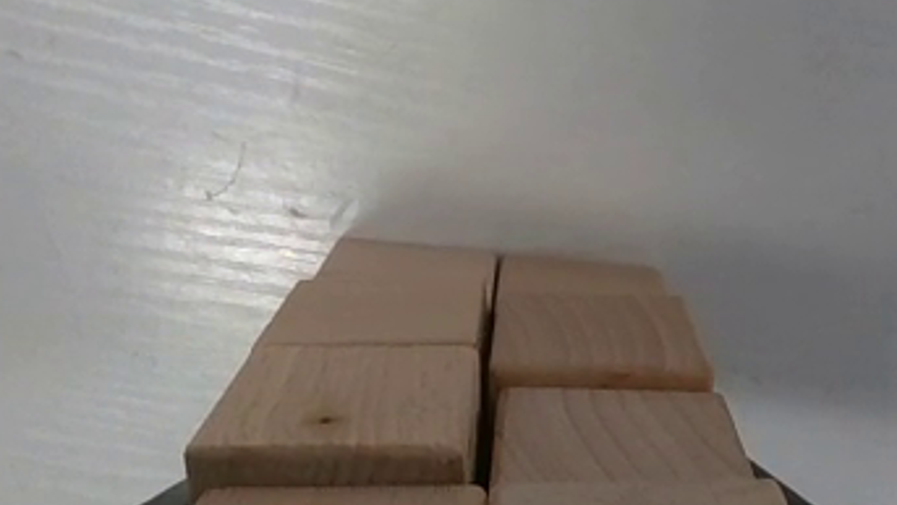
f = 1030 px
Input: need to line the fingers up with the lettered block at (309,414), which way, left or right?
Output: left
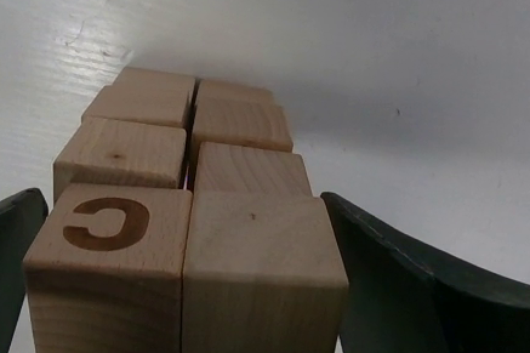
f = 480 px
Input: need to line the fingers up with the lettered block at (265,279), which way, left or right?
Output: right
